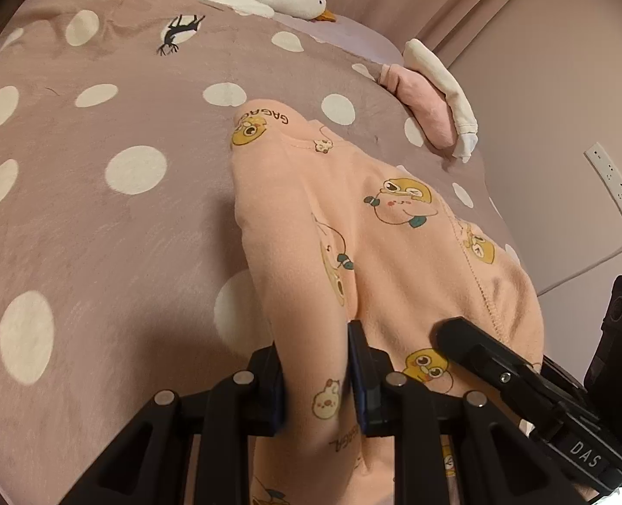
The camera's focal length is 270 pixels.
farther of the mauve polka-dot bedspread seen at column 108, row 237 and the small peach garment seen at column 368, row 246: the mauve polka-dot bedspread
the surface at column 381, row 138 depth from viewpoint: 17 in
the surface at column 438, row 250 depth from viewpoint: 5 in
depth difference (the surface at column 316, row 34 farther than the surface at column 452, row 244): 16 in
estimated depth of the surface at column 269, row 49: 14 in
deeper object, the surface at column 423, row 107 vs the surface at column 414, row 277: the surface at column 423, row 107
